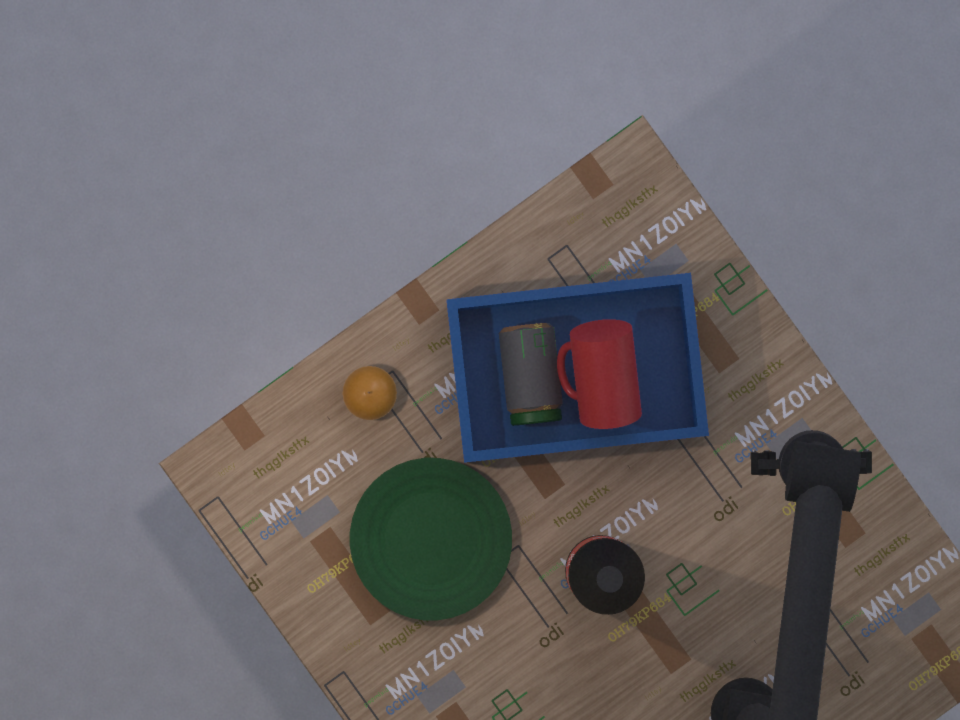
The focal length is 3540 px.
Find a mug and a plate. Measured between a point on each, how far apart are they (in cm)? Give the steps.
Mug: pixel (603, 373), depth ≈ 424.5 cm
Plate: pixel (430, 539), depth ≈ 437.3 cm
Difference in the image plane ≈ 29.4 cm
Depth difference = 437.3 - 424.5 = 12.8 cm
Total distance = sqrt(difference in the image plane^2 + depth difference^2) = sqrt(29.4^2 + 12.8^2) = 32.1 cm
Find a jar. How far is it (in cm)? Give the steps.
Position in the image: (531, 373)
Opposite edges: (525, 325), (536, 422)
Size in the image = sqrt((536 - 525)^2 + (422 - 325)^2) = 98 px
Actual size ≈ 11.8 cm
Distance = focal length * actual size / size in the image = 3540 * 11.8 / 98 = 426.2 cm
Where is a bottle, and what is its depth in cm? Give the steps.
Position in the image: (604, 574)
Opposite edges: (578, 600), (630, 548)
Size in the image = sqrt((630 - 578)^2 + (600 - 548)^2) = 74 px
Actual size ≈ 8.6 cm
Distance = focal length * actual size / size in the image = 3540 * 8.6 / 74 = 411.4 cm
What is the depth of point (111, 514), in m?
5.158
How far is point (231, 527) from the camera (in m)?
4.377
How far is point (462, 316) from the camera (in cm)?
438.1
